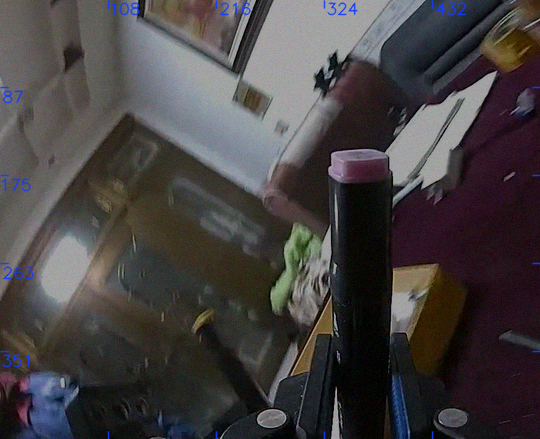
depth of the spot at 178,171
3.60m
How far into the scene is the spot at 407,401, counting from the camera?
0.07m
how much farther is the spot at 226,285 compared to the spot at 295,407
3.29m
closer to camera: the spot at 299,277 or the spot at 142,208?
The spot at 299,277
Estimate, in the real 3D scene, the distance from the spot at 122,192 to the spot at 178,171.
0.59m
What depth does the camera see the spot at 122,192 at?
3.39m
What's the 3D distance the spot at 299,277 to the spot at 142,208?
1.76m
